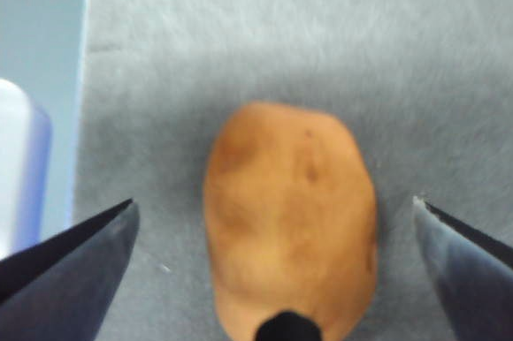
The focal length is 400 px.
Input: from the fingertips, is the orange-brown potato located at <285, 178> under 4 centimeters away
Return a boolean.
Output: true
